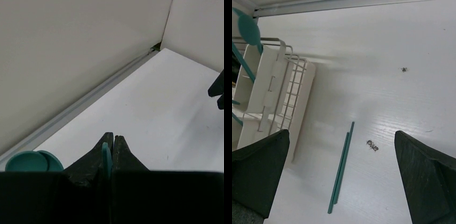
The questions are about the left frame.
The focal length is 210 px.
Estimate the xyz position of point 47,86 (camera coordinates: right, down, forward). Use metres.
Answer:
(-0.149, -0.059, 0.491)

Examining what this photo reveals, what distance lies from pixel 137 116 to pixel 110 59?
20.1 centimetres

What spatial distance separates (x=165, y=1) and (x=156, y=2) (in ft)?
0.21

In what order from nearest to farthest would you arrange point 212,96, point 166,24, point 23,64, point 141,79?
point 212,96, point 23,64, point 141,79, point 166,24

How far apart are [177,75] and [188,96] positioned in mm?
106

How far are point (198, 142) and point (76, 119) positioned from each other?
325 mm

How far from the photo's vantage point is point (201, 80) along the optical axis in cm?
71.6

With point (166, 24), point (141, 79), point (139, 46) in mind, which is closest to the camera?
point (141, 79)

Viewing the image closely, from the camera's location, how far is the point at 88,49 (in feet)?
1.76

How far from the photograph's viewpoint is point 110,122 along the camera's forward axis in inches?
21.90

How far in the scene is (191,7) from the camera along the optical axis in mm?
710

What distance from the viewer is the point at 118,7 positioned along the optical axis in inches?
21.20

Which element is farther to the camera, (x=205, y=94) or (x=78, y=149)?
(x=205, y=94)

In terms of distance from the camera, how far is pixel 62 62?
0.49 meters

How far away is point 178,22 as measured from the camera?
769 millimetres

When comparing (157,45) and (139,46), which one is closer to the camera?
(139,46)

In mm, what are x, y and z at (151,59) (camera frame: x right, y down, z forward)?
(146, -195, 776)

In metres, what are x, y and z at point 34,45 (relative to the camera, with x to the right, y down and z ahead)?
(-0.146, -0.127, 0.406)

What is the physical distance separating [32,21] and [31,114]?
21.4cm

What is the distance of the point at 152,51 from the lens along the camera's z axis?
844mm

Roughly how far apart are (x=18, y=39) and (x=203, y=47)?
0.64 metres

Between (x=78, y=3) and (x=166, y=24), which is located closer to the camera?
(x=78, y=3)

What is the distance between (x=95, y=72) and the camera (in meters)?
0.62
